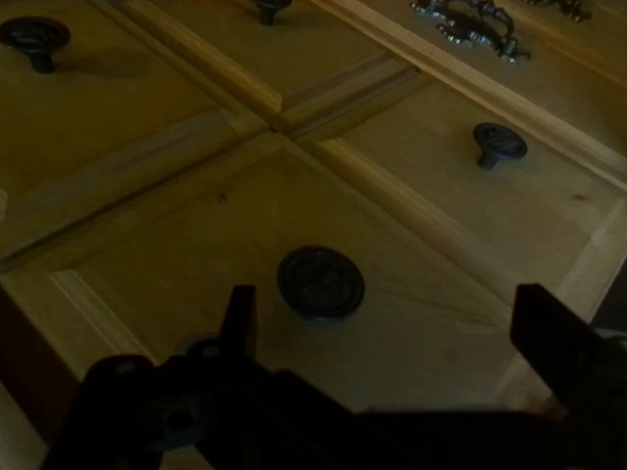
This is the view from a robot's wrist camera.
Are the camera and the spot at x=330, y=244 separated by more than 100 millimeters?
yes

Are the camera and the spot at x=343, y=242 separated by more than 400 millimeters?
no

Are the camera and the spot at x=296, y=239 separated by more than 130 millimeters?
yes

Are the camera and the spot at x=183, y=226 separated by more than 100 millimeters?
yes

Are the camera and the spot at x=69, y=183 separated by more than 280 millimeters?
no

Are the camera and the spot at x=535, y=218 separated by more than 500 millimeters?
no

